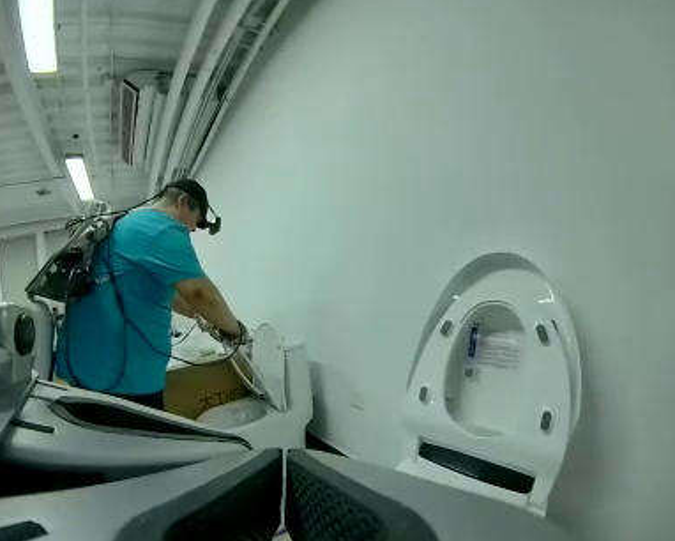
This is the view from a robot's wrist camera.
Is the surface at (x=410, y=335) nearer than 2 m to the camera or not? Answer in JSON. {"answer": true}
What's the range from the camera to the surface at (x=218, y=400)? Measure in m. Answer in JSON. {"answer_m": 1.27}
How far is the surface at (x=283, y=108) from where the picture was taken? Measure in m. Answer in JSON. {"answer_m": 1.54}
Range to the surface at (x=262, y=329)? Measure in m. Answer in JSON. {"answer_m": 1.35}
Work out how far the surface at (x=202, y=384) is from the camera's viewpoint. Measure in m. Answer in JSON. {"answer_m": 1.23}
